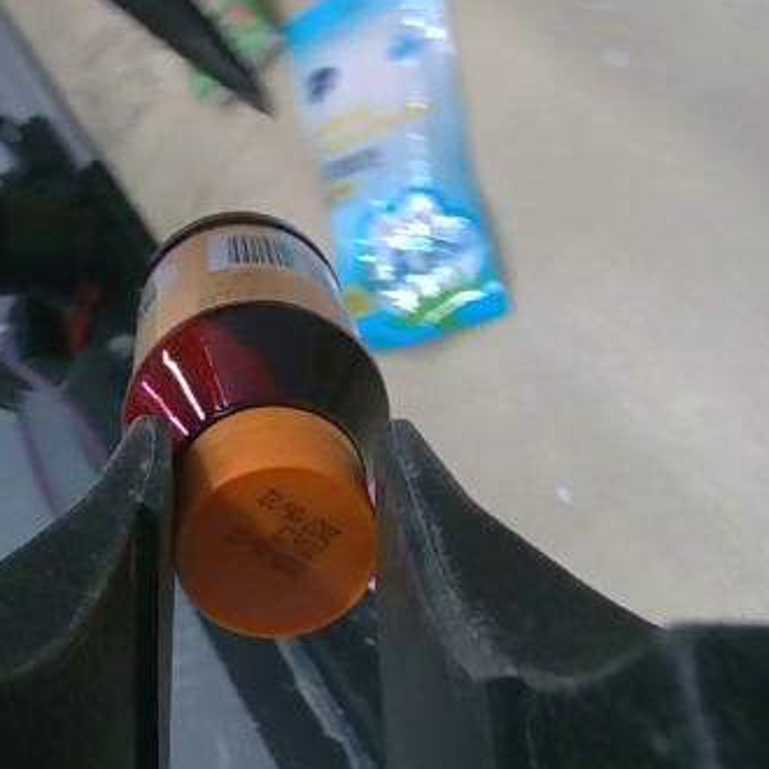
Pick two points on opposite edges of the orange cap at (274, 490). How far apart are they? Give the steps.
Real span ≈ 3.1 cm
Opposite edges: (274, 406), (274, 637)
Span in pixels = 637 - 406 = 231 px
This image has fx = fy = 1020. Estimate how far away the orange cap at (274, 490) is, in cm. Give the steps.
Distance = focal length × real span / span in pixels = 1020 × 3.1 / 231 = 13.7 cm
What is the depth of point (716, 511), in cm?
34.7
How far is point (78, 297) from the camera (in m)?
0.605
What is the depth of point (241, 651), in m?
0.509
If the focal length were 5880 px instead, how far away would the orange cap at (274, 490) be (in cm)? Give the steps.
Distance = focal length × real span / span in pixels = 5880 × 3.1 / 231 = 78.9 cm
